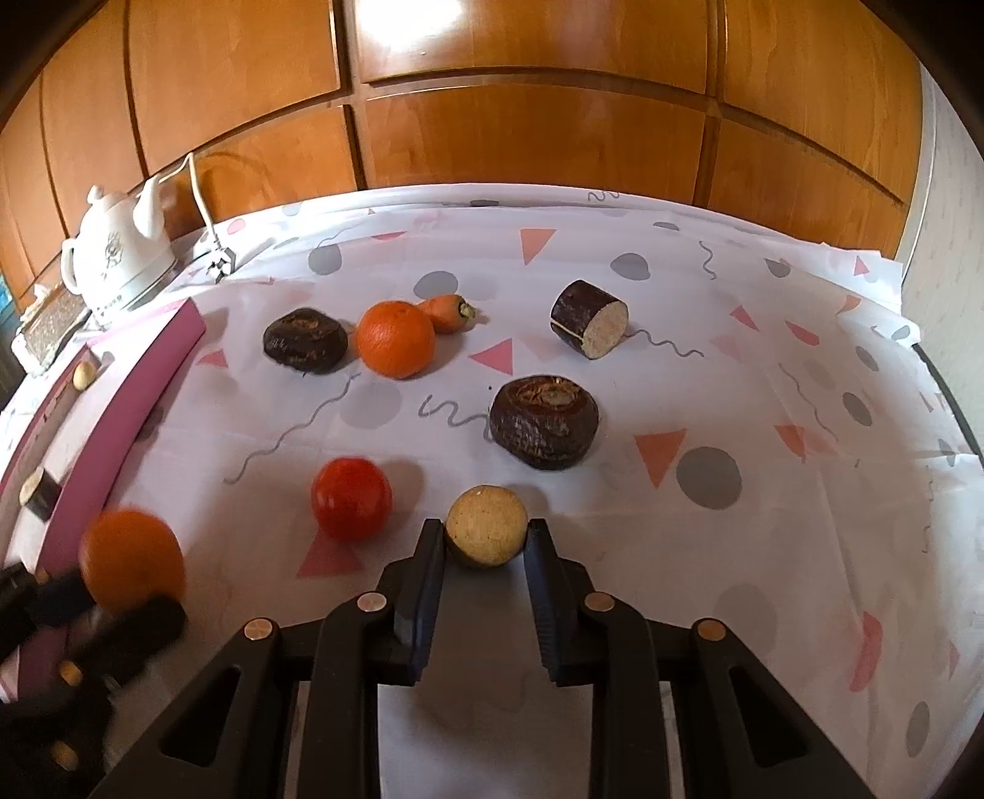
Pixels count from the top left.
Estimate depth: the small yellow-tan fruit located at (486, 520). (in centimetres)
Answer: 10.9
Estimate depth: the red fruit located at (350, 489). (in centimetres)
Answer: 11.9
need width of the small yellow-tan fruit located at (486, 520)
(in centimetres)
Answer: 2.4
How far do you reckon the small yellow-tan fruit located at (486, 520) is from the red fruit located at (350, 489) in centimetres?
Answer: 4.6
